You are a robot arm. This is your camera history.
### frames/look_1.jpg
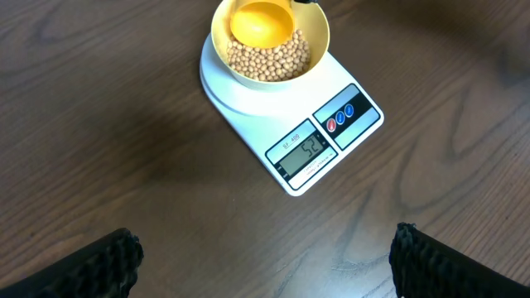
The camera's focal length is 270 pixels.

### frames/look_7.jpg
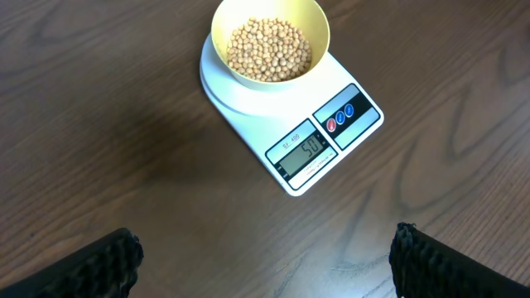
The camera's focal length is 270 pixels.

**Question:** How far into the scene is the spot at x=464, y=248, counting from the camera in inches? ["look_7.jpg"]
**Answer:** 11.9

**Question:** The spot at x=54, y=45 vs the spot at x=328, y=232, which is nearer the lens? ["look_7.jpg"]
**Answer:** spot at x=328, y=232

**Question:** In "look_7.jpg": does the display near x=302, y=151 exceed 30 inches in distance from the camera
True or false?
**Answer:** False.

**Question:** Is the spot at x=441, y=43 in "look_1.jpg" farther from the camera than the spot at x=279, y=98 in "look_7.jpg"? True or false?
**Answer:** True.

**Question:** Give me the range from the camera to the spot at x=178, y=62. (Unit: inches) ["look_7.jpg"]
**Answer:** 13.7

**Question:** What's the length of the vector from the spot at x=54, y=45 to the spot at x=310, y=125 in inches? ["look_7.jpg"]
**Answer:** 13.6

